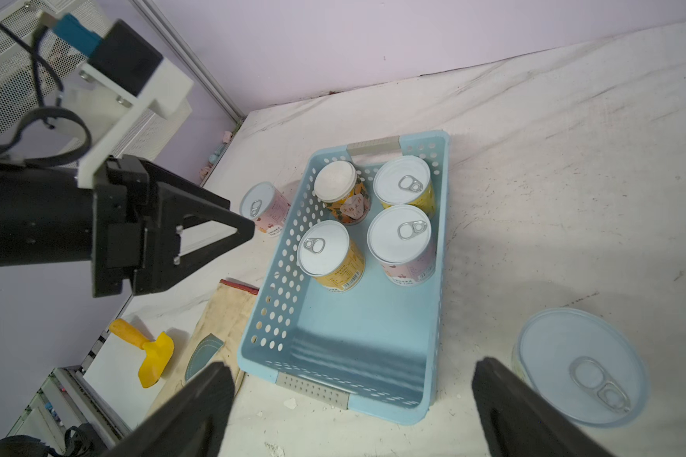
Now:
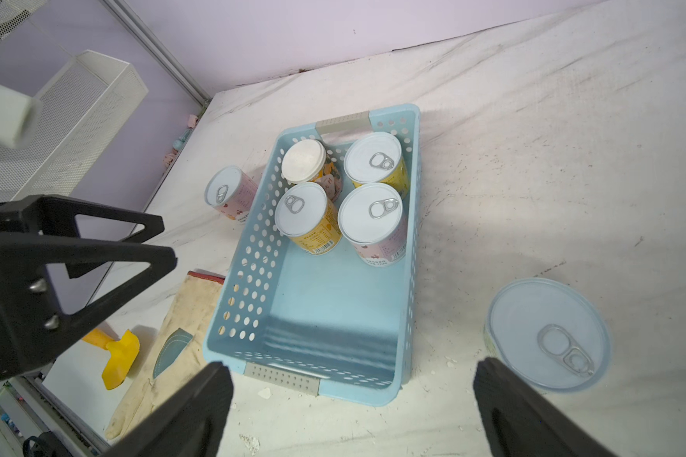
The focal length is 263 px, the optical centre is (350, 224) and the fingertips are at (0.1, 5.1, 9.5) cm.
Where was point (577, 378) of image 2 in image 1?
[612, 414]
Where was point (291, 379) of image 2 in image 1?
[321, 392]
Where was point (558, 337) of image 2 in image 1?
[592, 370]
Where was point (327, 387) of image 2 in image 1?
[356, 402]
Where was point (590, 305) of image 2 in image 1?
[625, 339]
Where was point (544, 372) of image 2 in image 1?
[577, 405]
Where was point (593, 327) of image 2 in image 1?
[628, 362]
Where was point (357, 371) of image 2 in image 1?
[382, 389]
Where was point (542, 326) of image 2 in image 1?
[574, 357]
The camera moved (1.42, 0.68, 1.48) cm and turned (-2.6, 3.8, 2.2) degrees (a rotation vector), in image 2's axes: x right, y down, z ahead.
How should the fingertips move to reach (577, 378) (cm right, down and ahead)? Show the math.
Match in image 1: (612, 414)
Lens distortion: small
Without the rotation = (612, 414) rotated by (2.6, -3.8, -2.2) degrees = (579, 377)
Parallax in x = 579 - 577 = 2 px, too small to triangulate
Estimated depth: about 17.6 cm
Right of the camera: about 15.3 cm
Down from the camera: about 9.7 cm
From the fingertips = (right, down, depth) - fingertips = (15.3, 9.7, 17.6) - (0.1, 5.1, 9.5) = (15.2, 4.6, 8.1) cm
Between the fingers? no
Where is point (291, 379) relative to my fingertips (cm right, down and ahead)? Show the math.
Match in image 1: (321, 392)
Lens distortion: small
Without the rotation = (321, 392) rotated by (2.6, -3.8, -2.2) degrees = (310, 378)
Parallax in x = 310 - 291 = 19 px
Pixels from centre = 310 - 350 = -40 px
Depth = (focal length * move right - pixels from centre * move ahead) / parallax = (263 * 1.42 - (-40) * 1.48) / 19 = (373.46 - (-59.2)) / 19 = 432.66 / 19 = 22.8 cm
Right of the camera: about -5.1 cm
Down from the camera: about 12.7 cm
From the fingertips = (right, down, depth) - fingertips = (-5.1, 12.7, 22.8) - (0.1, 5.1, 9.5) = (-5.2, 7.6, 13.3) cm
Between the fingers? no
